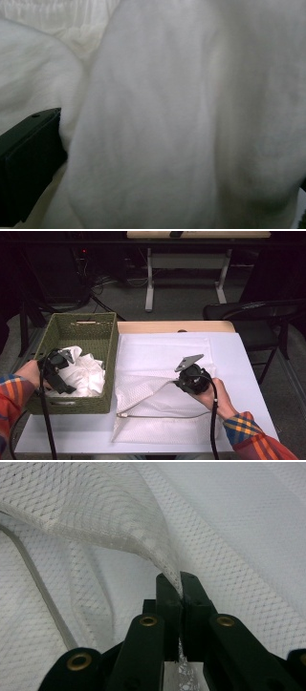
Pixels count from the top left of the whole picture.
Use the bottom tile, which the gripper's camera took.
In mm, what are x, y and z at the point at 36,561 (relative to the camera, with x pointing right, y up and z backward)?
(-115, 15, -207)

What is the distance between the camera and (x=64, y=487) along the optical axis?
157mm

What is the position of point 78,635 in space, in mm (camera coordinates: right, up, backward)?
(-65, -53, -184)

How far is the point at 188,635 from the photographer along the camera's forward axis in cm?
8.3

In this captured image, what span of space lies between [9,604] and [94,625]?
8.2 cm

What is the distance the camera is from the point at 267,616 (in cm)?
20.3

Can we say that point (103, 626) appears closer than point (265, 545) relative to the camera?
Yes

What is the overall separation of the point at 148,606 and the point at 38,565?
0.159 m

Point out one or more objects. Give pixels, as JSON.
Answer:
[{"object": "mesh bag", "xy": [265, 548]}]

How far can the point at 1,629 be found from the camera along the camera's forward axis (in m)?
0.185

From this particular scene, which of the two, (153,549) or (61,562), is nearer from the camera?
(153,549)

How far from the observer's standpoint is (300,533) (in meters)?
0.244

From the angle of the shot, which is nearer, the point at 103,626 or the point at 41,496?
the point at 41,496

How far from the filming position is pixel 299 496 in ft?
0.867

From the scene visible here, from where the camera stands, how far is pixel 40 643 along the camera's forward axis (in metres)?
0.182

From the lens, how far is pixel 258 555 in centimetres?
22.9

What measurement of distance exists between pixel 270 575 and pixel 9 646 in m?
0.260

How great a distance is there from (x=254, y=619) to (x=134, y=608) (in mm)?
118
